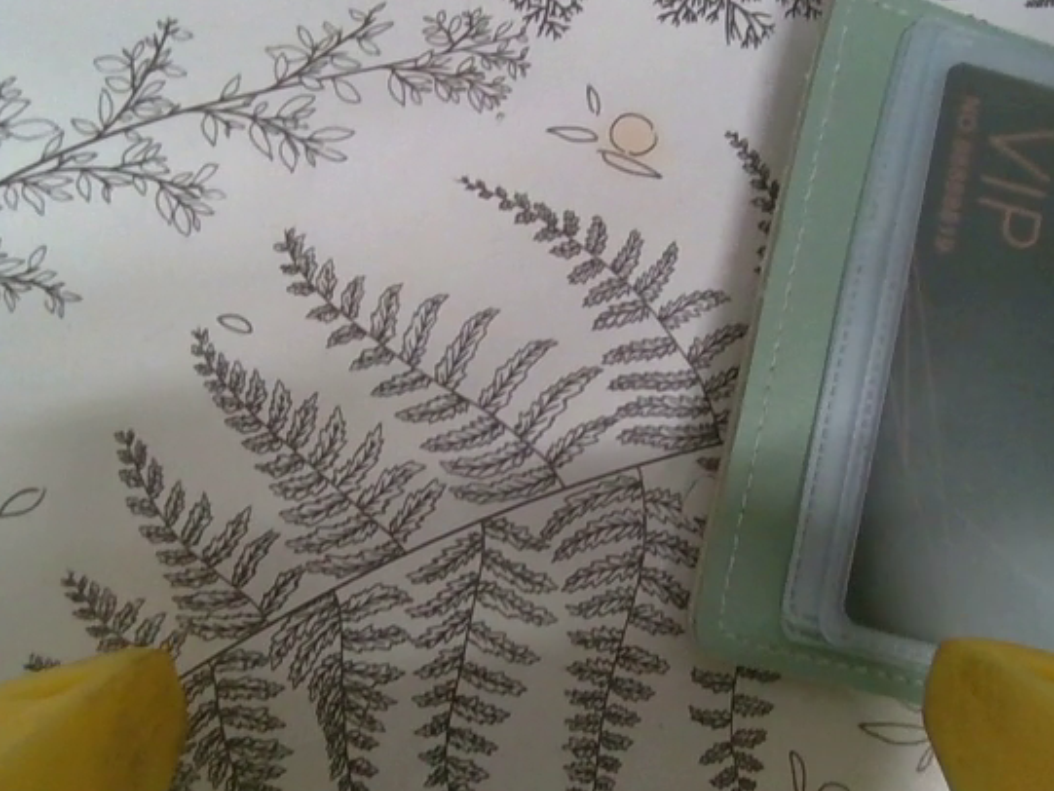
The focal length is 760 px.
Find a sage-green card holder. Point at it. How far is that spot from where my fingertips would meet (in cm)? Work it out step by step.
Where the fingertips would meet: pixel (557, 678), depth: about 9.4 cm
Sage-green card holder: pixel (889, 525), depth: about 10.5 cm
Ahead = object depth - fingertip depth = 10.5 - 9.4 = 1.1 cm
Right of the fingertips: about 4.6 cm
Down from the fingertips: about -1.7 cm
Straight-line distance = sqrt(ahead^2 + right^2 + down^2) = sqrt(1.1^2 + 4.6^2 + (-1.7)^2) = 5.0 cm
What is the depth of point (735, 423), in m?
0.109
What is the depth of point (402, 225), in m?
0.117
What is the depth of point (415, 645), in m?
0.108
